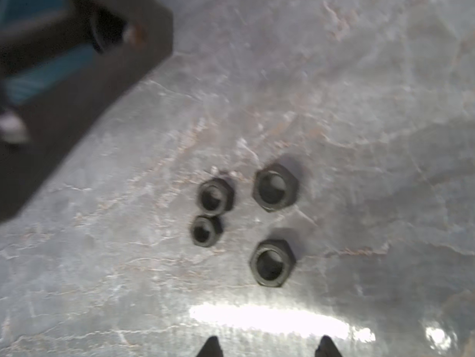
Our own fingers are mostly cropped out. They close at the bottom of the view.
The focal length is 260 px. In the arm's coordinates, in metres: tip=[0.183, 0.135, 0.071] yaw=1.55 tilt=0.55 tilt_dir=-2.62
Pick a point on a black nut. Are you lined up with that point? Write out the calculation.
Black nut: pixel (273, 259)
Spot straight below the gripper: (296, 300)
Gap right in the image ≈ -0.013 m
Gap up in the image ≈ 0.023 m
Image right, in the arm's axes = (cos(yaw), sin(yaw)) = (cos(1.55), sin(1.55)) = (0.021, 1.000)
Image up, in the arm's axes = (-sin(yaw), cos(yaw)) = (-1.000, 0.021)
Move = gap right · image right + gap up · image up = -0.013 · (0.021, 1.000) + 0.023 · (-1.000, 0.021) = (-0.023, -0.013) m
Target = tip + move = (0.183, 0.135) + (-0.023, -0.013) = (0.160, 0.122) m
Length of the move = √((-0.023)² + (-0.013)²) = 0.026 m
Lined up (within 0.02 m)? 0.026 ≥ 0.02, so no
